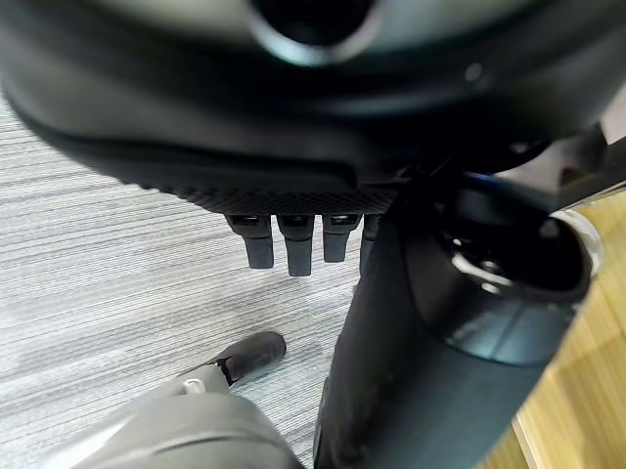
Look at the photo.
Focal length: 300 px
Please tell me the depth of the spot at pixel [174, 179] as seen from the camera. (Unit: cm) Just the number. 6.4
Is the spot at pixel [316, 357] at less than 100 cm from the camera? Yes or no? Yes
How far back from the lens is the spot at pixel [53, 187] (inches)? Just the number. 20.2
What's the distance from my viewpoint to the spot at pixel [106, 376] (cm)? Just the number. 48.5
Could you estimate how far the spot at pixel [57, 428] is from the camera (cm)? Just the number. 46.0
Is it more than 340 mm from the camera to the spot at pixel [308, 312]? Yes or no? Yes
